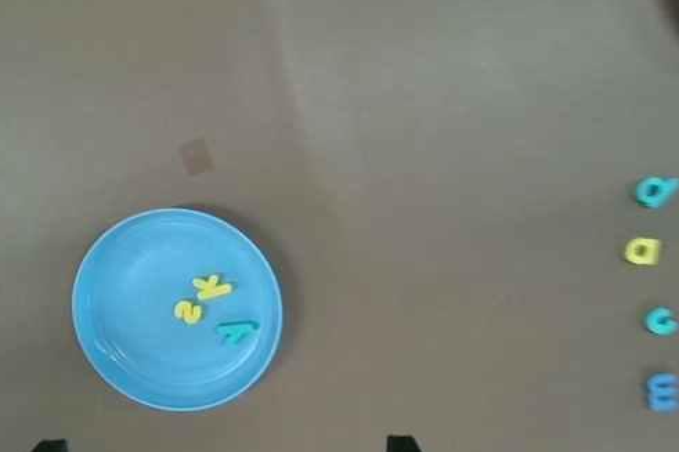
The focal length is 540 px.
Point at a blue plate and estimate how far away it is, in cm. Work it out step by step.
Location: (166, 362)
Edges: (103, 235), (252, 383)
Apparent size = √((252 − 103)² + (383 − 235)²) = 210 px
Physical size ≈ 19.8 cm
Depth = focal length × physical size / apparent size = 540 × 19.8 / 210 = 50.9 cm
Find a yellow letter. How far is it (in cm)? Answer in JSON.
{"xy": [642, 252], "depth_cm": 48.8}
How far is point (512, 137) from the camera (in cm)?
47.8
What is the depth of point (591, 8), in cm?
45.5
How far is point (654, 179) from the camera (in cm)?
47.3
